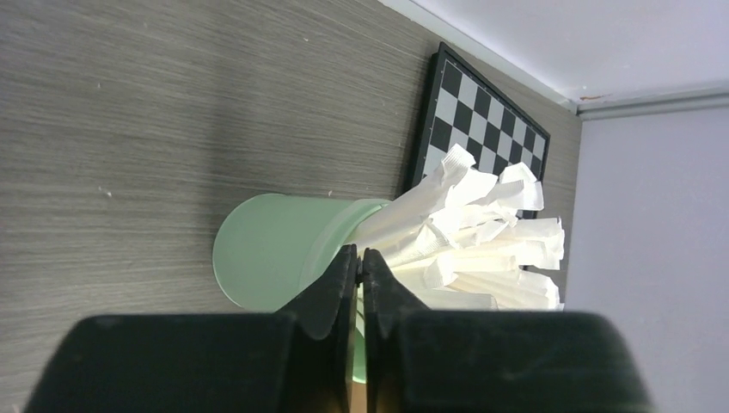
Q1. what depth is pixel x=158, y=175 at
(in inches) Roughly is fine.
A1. roughly 11 in

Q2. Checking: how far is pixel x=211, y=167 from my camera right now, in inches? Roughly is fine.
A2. roughly 12 in

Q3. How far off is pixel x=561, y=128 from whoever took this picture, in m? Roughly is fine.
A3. roughly 0.72 m

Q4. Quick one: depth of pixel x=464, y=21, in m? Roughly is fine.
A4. roughly 0.48 m

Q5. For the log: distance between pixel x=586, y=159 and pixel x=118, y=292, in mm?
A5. roughly 870 mm

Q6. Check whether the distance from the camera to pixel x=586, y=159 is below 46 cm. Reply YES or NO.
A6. NO

